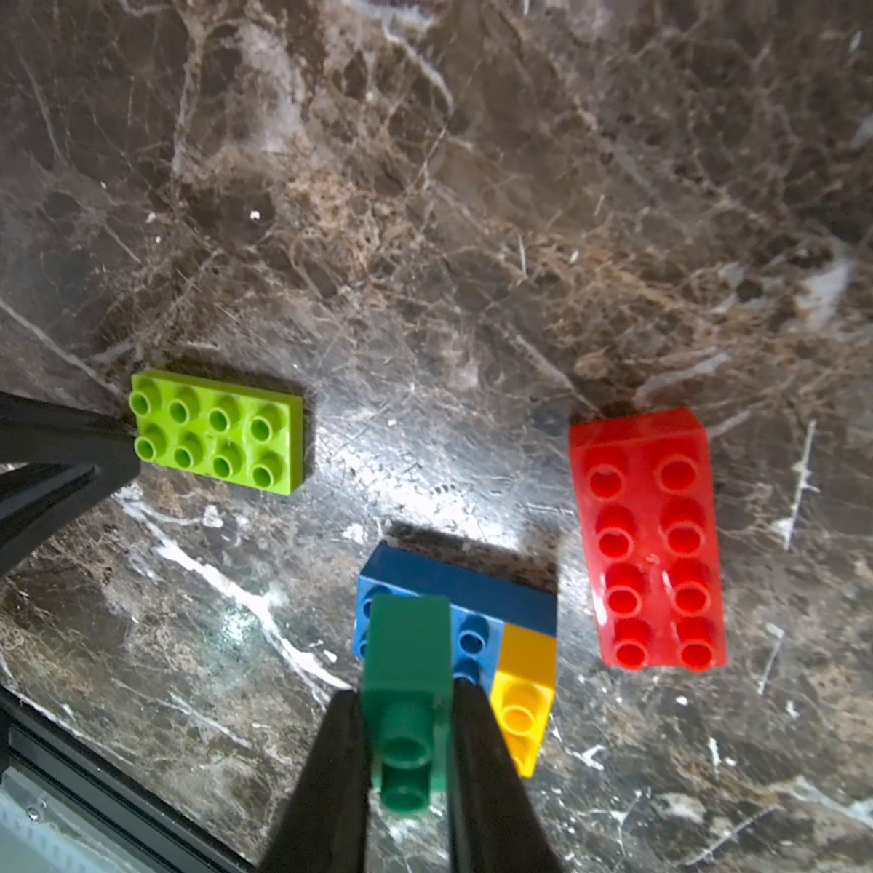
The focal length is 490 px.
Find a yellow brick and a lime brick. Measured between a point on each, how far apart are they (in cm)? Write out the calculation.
Yellow brick: at (524, 683), depth ≈ 13.2 cm
Lime brick: at (223, 431), depth ≈ 16.6 cm
Difference in the image plane ≈ 11.3 cm
Depth difference = 16.6 − 13.2 = 3.4 cm
Straight-line distance = √(difference in the image plane² + depth difference²) = √(11.3² + 3.4²) = 11.8 cm
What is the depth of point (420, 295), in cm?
14.6
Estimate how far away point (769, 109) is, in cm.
11.0
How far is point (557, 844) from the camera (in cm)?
19.8
